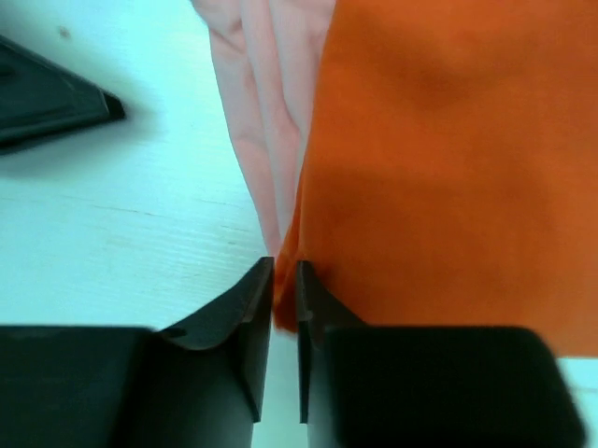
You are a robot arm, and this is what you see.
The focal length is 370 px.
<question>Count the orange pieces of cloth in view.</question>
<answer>There is one orange piece of cloth.</answer>
<question>how much do we shift the wrist sideways to center the fingers on the orange shirt seen at (430, 140)
(Unit: centimetres)</question>
<answer>Right: 6.5 cm.</answer>
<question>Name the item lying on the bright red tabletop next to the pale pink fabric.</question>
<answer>The tabletop is whitish, not red; an orange cloth lies there.</answer>
<question>Would the orange shirt seen at (430, 140) remain out ahead of the end effector after it moves 10 cm forward? Return a boolean.</question>
<answer>False</answer>
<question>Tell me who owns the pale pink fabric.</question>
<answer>Can't tell from the photo.</answer>
